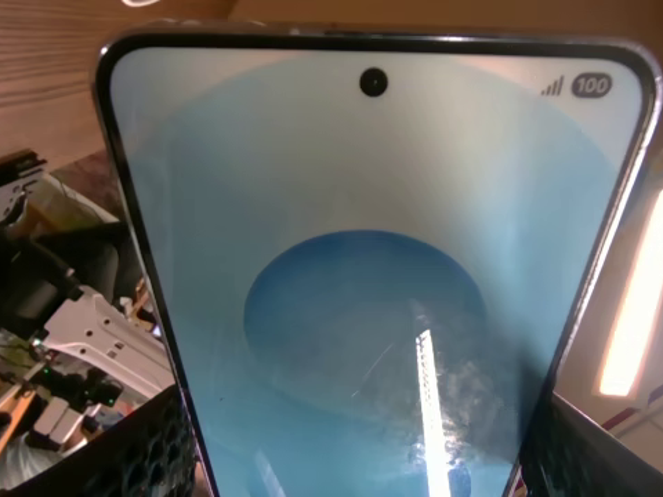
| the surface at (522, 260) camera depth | 6 cm |
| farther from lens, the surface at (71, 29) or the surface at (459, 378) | The surface at (71, 29) |
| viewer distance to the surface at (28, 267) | 46 cm |
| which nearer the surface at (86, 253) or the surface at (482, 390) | The surface at (482, 390) |
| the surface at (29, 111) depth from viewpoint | 50 cm |
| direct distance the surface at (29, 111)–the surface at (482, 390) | 58 cm |
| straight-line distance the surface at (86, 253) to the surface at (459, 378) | 177 cm |
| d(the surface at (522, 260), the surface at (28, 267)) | 51 cm |
